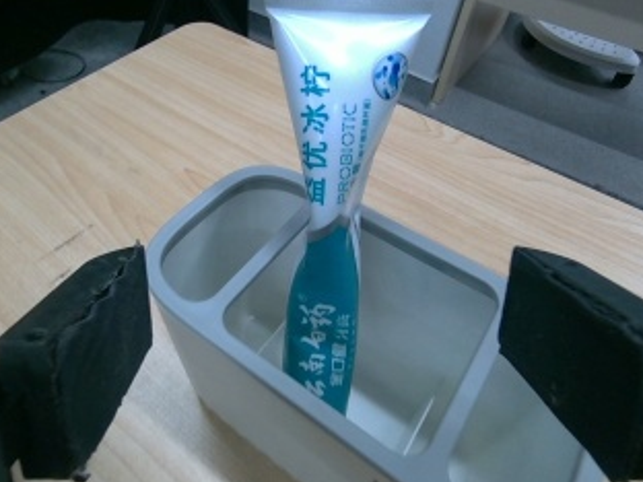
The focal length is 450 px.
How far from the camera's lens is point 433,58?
1354 mm

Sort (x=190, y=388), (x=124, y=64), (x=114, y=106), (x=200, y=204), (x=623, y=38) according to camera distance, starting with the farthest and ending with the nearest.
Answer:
(x=623, y=38)
(x=124, y=64)
(x=114, y=106)
(x=190, y=388)
(x=200, y=204)

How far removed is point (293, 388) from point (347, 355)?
0.05 m

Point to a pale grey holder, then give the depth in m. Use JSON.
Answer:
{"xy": [192, 342], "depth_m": 0.151}

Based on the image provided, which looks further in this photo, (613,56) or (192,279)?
(613,56)

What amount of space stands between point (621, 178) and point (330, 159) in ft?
4.64

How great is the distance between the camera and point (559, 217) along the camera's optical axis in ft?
1.13

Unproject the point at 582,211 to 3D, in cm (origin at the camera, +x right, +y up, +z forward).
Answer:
(19.5, 2.2, 35.1)

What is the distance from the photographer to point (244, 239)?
0.20m

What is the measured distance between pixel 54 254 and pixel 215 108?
18.5 cm

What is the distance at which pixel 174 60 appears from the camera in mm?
427

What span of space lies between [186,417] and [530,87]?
160.5 cm

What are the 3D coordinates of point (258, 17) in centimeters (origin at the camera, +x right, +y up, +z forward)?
(-21.6, 75.9, 150.2)

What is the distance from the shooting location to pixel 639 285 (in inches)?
12.26

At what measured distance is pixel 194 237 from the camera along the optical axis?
175 millimetres

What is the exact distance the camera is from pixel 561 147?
1.33 metres

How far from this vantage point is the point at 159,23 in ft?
4.10

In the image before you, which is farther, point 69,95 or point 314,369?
point 69,95
